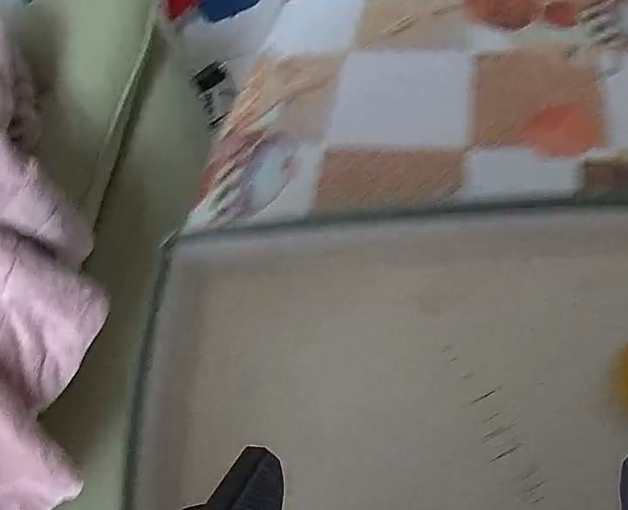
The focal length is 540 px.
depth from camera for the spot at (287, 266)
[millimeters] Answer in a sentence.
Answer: The range from the camera to the spot at (287, 266) is 200 mm.
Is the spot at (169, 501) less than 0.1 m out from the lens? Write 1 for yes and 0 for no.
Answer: 0
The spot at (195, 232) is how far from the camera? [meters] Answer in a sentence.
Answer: In camera coordinates, the spot at (195, 232) has a depth of 0.191 m.
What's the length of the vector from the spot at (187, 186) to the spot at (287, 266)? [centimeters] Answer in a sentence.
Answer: The segment joining the spot at (187, 186) and the spot at (287, 266) has a length of 61.0 cm.
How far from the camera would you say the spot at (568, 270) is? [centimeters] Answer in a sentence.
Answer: Relative to the camera, the spot at (568, 270) sits at a depth of 17.1 cm.
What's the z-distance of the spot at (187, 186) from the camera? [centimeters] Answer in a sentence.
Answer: Seen from the camera, the spot at (187, 186) lies at a depth of 77.3 cm.
